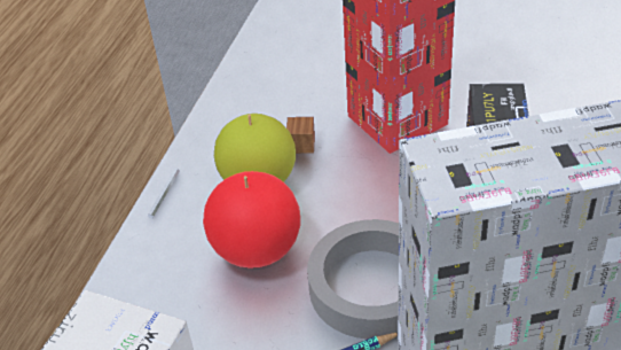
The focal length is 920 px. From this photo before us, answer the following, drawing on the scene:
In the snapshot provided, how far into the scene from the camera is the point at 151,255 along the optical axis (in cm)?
75.4

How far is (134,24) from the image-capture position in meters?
1.229

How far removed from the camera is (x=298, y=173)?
0.814 meters

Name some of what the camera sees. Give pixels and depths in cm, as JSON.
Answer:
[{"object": "box", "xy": [398, 26], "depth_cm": 73.7}]

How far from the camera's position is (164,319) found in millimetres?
623

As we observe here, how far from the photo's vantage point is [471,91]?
623mm

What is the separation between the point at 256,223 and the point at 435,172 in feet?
0.762

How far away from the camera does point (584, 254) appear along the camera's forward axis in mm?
508

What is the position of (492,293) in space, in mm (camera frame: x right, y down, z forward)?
(103, 67, 515)

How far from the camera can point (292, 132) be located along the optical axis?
81.8 centimetres

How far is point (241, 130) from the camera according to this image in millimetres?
763

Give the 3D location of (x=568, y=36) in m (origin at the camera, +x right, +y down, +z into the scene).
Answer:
(0.263, -0.141, 0.937)

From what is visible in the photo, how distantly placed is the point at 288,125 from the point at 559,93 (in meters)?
0.263
